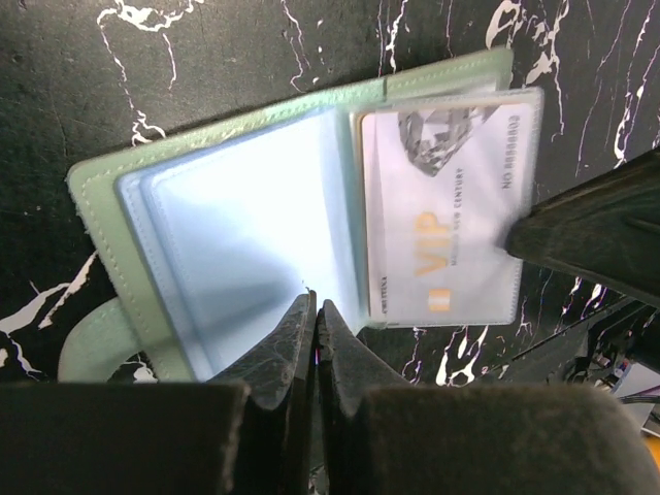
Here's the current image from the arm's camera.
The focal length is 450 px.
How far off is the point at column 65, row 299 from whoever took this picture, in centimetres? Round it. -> The camera is 12 cm from the point at column 65, row 299.
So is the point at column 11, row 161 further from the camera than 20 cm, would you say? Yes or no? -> no
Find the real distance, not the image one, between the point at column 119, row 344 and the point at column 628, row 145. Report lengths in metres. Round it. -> Looks like 0.32 m.
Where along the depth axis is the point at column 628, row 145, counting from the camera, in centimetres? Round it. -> Depth: 29 cm.
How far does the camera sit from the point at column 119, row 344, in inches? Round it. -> The camera is 5 in from the point at column 119, row 344.
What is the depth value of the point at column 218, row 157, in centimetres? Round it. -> Roughly 13 cm from the viewpoint.
